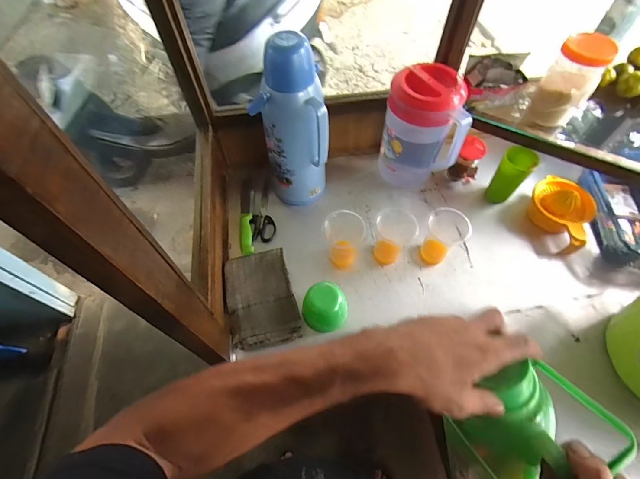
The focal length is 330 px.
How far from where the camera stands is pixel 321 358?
0.935ft

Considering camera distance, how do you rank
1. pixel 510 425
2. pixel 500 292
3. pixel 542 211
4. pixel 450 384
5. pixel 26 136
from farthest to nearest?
pixel 542 211 → pixel 500 292 → pixel 510 425 → pixel 450 384 → pixel 26 136

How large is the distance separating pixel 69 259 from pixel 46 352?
186.7 cm

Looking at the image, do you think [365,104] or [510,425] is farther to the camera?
[365,104]

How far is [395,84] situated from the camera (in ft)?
2.334

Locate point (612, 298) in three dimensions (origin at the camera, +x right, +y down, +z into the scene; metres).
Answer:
(0.642, 0.130, 0.732)

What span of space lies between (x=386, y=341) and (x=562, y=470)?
23.1 centimetres

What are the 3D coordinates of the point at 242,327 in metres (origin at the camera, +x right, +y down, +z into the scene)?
(-0.157, 0.179, 0.673)

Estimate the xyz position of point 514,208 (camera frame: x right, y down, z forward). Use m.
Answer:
(0.514, -0.083, 0.879)

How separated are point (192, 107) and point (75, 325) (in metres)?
1.495

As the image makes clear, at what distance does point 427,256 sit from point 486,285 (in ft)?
0.488

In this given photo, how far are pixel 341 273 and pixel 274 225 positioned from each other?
209 millimetres

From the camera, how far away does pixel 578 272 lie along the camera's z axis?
2.505 feet

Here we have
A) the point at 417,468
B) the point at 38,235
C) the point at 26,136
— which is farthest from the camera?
the point at 417,468

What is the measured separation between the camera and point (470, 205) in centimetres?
85.2

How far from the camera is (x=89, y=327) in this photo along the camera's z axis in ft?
5.309

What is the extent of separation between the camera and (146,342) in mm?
1601

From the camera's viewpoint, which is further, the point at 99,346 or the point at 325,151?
the point at 99,346

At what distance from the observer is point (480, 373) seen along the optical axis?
0.302m

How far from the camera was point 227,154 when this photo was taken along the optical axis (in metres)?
0.888

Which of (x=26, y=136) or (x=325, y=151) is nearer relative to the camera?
(x=26, y=136)

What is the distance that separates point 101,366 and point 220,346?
123.5cm

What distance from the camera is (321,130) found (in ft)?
2.103
